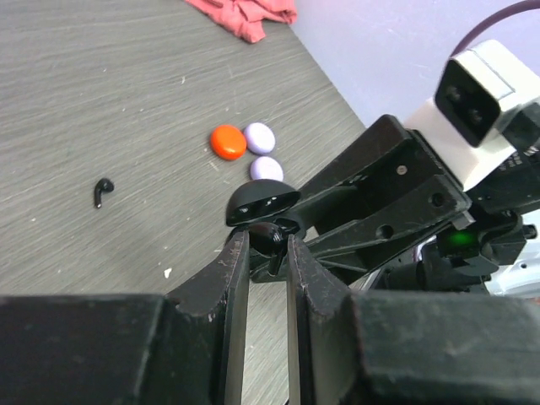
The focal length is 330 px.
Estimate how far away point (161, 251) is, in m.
0.35
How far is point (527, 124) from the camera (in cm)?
15.8
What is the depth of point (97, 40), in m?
0.41
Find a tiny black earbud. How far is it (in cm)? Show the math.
Location: (104, 186)
Opposite edges: (94, 200), (110, 180)
Apparent size = sqrt((110 - 94)^2 + (200 - 180)^2) = 26 px
Physical size ≈ 2.5 cm
Depth = focal length * physical size / apparent size = 330 * 2.5 / 26 = 31.7 cm
